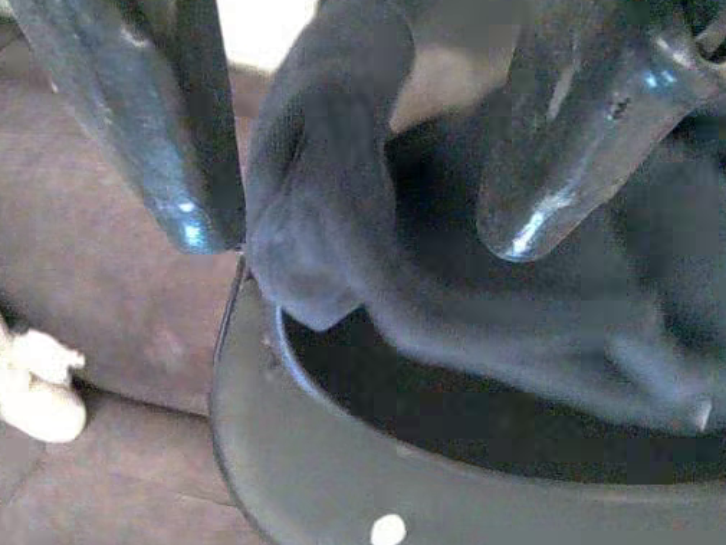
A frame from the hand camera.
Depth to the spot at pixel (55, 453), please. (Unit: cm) 73.4 cm
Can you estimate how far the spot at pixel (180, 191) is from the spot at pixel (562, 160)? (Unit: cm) 4.9 cm
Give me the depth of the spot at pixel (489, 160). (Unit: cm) 9.9 cm
